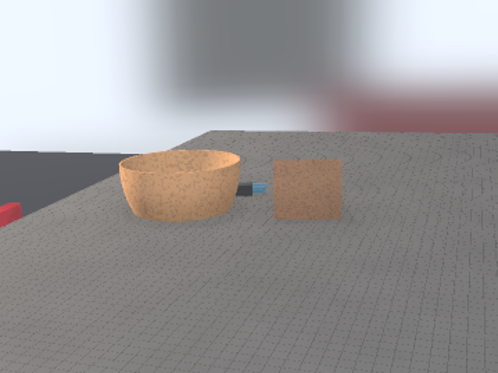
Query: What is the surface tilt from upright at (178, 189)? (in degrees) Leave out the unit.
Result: 7
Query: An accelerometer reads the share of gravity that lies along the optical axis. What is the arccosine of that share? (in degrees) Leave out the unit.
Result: 77
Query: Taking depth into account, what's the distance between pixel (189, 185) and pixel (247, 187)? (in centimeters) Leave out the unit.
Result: 13
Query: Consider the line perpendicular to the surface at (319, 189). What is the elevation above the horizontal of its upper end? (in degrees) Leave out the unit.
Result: 0
